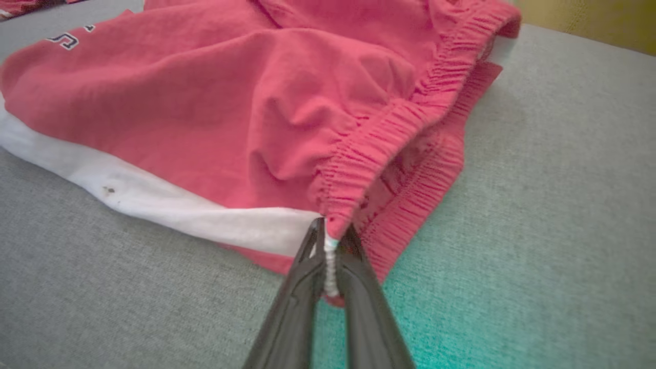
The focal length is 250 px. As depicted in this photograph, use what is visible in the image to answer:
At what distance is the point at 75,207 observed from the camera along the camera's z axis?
127 mm

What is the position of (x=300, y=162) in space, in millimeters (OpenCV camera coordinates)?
(-11, -17, 103)

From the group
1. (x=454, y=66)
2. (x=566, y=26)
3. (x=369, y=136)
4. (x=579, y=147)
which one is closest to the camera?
(x=369, y=136)

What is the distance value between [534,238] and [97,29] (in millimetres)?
253

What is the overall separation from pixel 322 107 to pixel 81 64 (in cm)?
14.3

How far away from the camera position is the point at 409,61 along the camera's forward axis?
5.20 inches

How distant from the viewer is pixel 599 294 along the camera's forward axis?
101mm

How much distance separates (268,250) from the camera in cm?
10.7

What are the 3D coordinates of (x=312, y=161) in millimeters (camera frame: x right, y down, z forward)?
(-6, -17, 101)

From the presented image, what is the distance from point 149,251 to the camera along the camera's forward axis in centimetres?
11.5

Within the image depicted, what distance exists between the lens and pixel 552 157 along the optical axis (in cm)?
13.7

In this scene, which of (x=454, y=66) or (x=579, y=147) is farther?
(x=579, y=147)

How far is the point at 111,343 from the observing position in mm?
100

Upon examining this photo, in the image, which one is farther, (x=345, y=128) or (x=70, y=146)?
(x=70, y=146)

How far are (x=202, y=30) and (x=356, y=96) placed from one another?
3.80 inches

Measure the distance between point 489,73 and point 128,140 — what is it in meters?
0.211

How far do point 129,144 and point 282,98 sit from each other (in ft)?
0.284

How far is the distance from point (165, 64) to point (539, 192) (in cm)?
19.2

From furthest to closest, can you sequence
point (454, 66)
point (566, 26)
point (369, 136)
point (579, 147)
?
point (566, 26), point (579, 147), point (454, 66), point (369, 136)

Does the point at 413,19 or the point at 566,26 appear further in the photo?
the point at 566,26

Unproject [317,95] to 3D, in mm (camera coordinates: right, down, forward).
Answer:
(-5, -47, 109)

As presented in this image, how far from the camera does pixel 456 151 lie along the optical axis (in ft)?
0.406

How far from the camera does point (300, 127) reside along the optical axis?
105 millimetres
